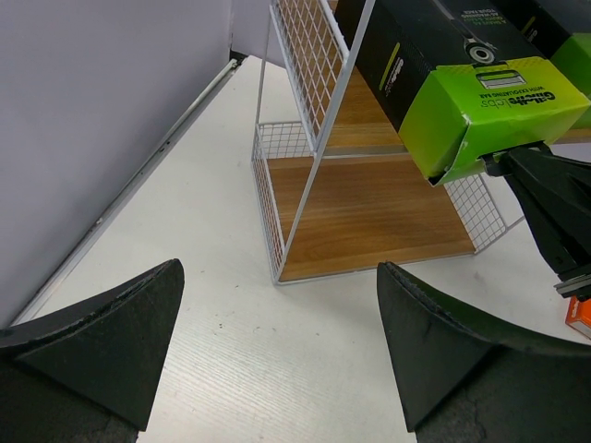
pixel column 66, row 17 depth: 33 centimeters.
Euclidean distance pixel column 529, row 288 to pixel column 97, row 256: 58 centimeters.
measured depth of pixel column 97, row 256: 43 centimeters.
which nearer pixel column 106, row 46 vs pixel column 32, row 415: Pixel column 32, row 415.
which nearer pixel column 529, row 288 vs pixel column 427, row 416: Pixel column 427, row 416.
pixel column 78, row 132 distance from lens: 40 centimeters.
